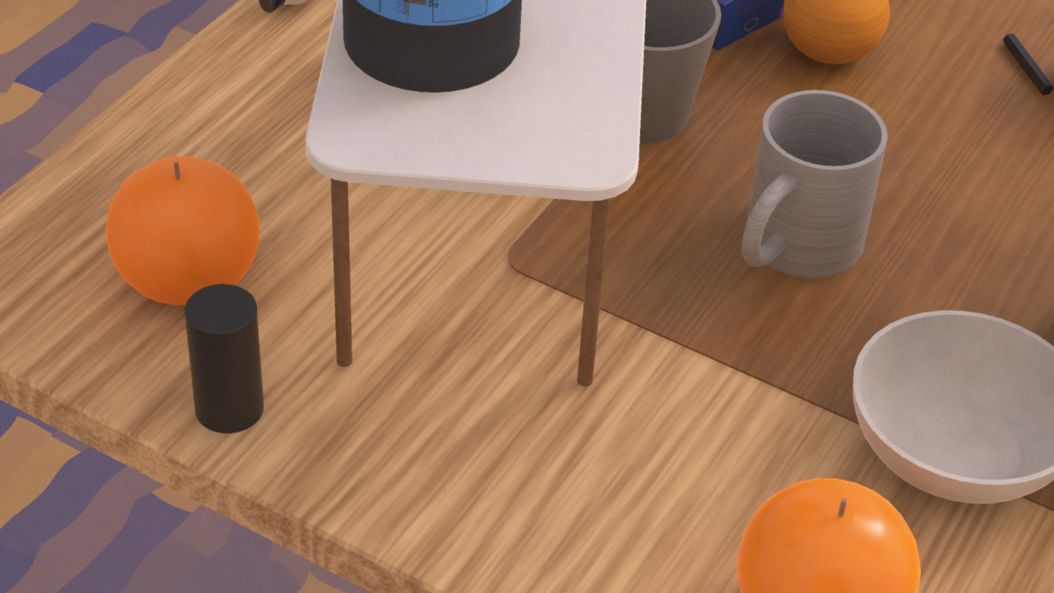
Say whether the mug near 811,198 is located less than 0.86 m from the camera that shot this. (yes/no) No.
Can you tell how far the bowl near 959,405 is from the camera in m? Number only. 1.042
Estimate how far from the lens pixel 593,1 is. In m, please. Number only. 1.033
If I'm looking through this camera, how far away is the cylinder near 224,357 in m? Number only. 0.975
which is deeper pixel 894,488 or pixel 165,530 pixel 165,530
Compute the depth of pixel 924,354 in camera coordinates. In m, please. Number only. 1.043
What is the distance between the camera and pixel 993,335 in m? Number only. 1.038
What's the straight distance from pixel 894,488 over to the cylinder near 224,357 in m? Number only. 0.337
